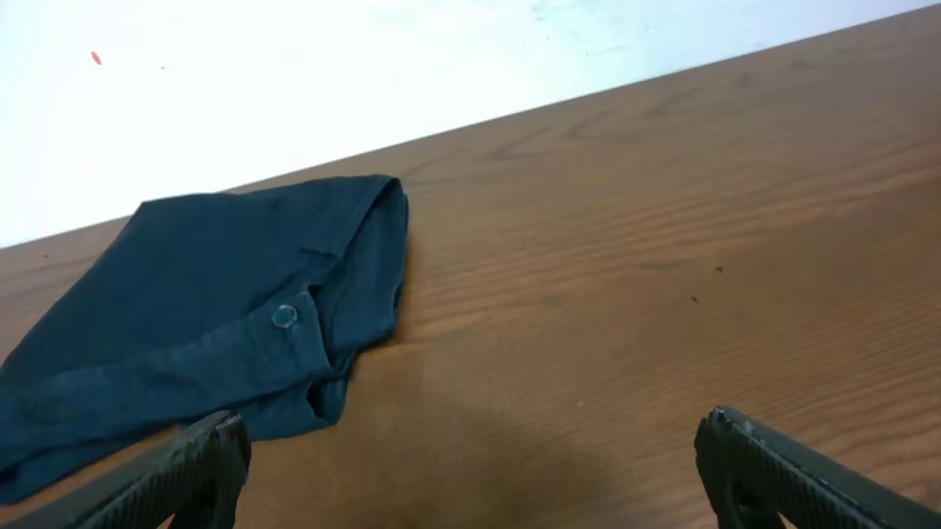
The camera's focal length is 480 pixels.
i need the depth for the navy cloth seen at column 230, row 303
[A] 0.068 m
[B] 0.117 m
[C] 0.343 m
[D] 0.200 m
C
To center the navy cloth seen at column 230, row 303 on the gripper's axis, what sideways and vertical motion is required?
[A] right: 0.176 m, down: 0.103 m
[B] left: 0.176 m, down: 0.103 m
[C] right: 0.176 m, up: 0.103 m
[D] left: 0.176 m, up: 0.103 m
B
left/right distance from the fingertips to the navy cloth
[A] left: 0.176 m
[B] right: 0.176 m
A
